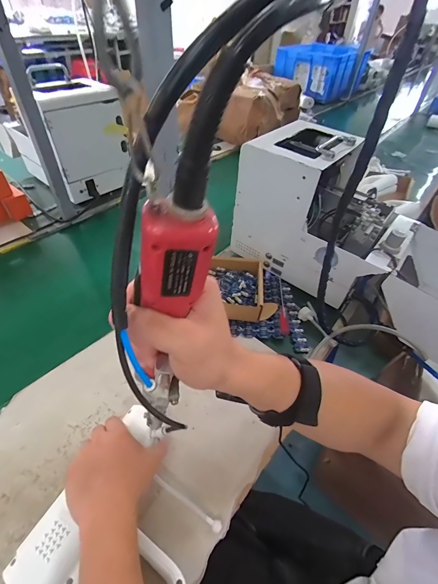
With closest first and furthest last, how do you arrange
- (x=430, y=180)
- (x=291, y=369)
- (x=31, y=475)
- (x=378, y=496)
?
(x=291, y=369), (x=31, y=475), (x=378, y=496), (x=430, y=180)

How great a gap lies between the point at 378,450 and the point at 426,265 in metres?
0.529

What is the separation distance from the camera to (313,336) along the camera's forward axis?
0.583 metres

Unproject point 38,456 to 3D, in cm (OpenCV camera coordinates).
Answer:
(-25.7, 23.4, 41.0)

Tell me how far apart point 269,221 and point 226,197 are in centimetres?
76.5

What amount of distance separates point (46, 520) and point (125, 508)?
0.093 m

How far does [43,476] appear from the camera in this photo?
395 millimetres

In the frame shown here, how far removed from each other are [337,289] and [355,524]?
1.396ft

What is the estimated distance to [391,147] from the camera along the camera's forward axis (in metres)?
1.425

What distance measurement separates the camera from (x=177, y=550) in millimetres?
354

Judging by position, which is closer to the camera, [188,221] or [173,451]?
[188,221]

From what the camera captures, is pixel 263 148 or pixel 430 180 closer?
pixel 263 148

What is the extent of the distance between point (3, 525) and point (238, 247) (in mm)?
622

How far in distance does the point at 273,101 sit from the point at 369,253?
94.3cm

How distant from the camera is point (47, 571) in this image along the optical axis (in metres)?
0.292

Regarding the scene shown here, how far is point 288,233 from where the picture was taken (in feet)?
1.971

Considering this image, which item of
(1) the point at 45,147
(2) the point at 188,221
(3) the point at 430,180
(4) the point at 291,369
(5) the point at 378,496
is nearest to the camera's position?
(2) the point at 188,221

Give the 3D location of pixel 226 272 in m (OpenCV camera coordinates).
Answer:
(0.016, -0.044, 0.650)

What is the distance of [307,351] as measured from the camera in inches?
22.06

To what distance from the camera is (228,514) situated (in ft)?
1.251

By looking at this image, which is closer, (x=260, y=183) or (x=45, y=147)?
(x=260, y=183)

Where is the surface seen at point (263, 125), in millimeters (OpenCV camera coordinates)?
(186, -690, 1191)

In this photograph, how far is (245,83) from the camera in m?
1.251
